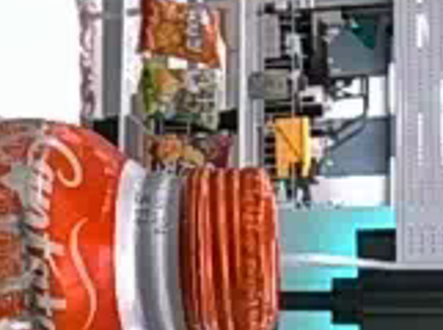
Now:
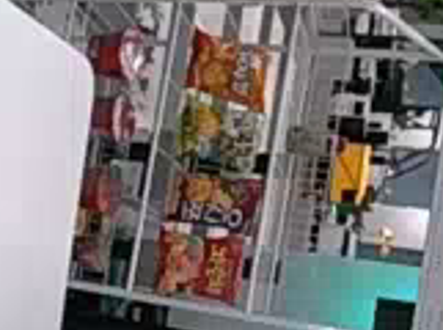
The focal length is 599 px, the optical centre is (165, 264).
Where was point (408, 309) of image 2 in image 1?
[389, 235]
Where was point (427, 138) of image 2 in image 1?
[359, 106]
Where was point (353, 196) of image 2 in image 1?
[300, 168]
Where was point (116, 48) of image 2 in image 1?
hidden
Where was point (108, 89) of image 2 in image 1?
hidden
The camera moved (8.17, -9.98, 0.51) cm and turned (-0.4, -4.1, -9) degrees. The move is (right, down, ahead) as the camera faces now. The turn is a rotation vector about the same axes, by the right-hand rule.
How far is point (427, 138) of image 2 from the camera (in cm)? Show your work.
Same point in image 1: (359, 106)
Lens distortion: small
Corrected for the turn = (359, 106) rotated by (0.4, 4.1, 9) degrees = (431, 134)
Shift in x = 431 - 427 = 4 px, too small to triangulate
Estimated depth ~ 809.3 cm
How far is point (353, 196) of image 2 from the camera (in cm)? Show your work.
Same point in image 1: (300, 168)
Lens distortion: small
Corrected for the turn = (300, 168) rotated by (0.4, 4.1, 9) degrees = (360, 188)
Shift in y = 188 - 196 = -8 px, too small to triangulate
Estimated depth ~ 733.3 cm
